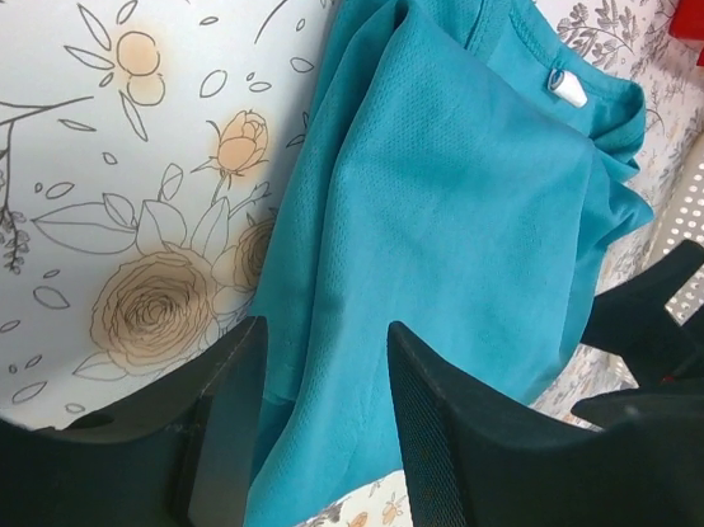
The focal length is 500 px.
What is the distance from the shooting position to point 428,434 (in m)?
0.084

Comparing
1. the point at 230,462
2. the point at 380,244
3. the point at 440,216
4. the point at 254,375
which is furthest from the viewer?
the point at 440,216

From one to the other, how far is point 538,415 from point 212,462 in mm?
54

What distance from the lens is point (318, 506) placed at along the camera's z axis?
193mm

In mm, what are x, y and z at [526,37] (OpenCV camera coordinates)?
(77, -100, 224)

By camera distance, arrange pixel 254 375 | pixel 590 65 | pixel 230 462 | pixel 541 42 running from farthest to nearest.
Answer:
pixel 590 65 → pixel 541 42 → pixel 254 375 → pixel 230 462

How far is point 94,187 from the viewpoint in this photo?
0.122m

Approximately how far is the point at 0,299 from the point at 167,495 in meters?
0.085

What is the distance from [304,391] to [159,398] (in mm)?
83

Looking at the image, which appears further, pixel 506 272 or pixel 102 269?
pixel 506 272

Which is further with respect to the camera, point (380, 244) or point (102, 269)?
point (380, 244)

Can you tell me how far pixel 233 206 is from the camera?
15.3 cm

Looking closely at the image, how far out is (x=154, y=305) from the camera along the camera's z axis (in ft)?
0.479

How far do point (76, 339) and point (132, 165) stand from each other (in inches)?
1.98

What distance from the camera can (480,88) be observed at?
17.3 cm

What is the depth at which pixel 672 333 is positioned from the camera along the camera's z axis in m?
0.363

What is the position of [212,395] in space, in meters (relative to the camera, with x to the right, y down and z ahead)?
(-0.024, 0.023, 0.086)

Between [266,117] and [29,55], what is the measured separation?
6.3cm

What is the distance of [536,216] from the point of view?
0.792 feet

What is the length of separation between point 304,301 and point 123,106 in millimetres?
77

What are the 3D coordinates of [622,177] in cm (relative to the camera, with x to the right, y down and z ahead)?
(16.7, -5.4, 31.5)

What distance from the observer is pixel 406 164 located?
16.3 centimetres

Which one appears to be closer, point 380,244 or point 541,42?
point 380,244
